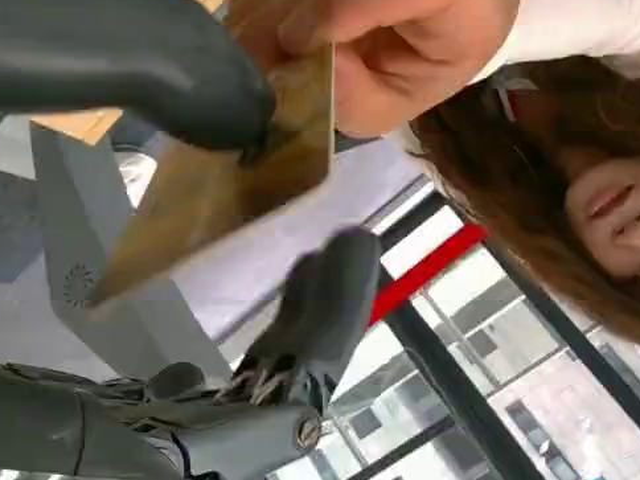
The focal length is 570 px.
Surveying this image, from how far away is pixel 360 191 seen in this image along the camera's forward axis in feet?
10.642

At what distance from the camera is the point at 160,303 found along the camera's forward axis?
1.269 metres

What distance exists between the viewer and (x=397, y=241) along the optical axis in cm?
378.9

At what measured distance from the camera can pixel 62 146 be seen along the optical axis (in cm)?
140.4

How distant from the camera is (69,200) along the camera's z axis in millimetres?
1318

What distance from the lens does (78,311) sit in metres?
1.226
